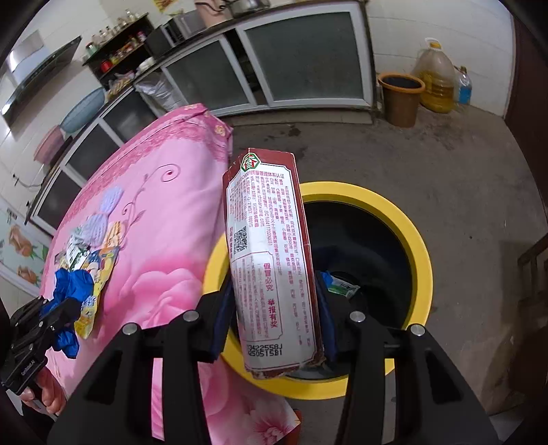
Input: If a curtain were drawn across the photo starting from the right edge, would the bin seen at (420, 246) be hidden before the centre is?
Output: yes
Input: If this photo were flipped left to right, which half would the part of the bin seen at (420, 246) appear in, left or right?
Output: left
